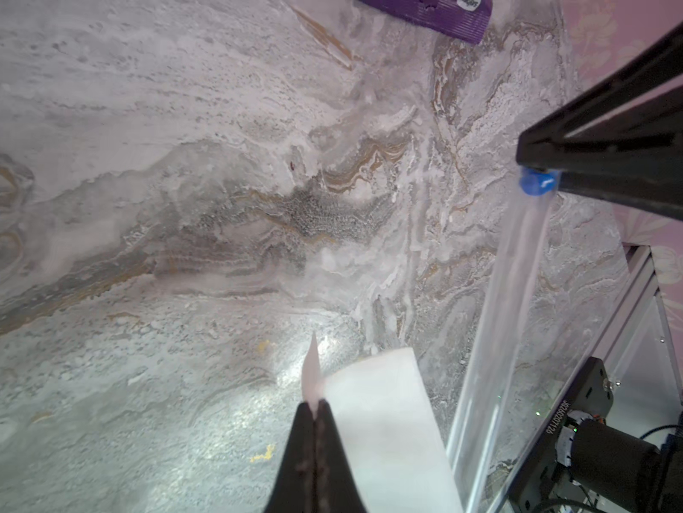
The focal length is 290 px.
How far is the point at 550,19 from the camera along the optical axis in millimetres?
333

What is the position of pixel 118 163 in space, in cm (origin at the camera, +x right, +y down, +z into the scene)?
(-11.3, -4.4, 13.3)

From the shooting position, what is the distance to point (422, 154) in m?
0.239

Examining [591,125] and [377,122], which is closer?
[591,125]

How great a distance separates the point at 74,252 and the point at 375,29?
234 mm

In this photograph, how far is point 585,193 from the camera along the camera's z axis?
0.415 ft

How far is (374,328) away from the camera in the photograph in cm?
21.8

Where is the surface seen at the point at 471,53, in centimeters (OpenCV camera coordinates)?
(11.6, -17.0, 26.8)

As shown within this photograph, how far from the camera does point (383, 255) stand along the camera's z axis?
221 mm

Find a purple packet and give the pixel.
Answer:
(431,10)

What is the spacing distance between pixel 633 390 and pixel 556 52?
439mm

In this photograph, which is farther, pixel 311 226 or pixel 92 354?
pixel 311 226

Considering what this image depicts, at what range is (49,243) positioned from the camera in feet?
0.395

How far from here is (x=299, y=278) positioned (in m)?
0.186

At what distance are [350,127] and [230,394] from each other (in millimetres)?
181

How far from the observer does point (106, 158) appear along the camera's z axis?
131mm

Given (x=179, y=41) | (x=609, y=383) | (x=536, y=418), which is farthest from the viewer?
(x=609, y=383)

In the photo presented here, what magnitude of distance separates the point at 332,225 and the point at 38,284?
15.7 cm
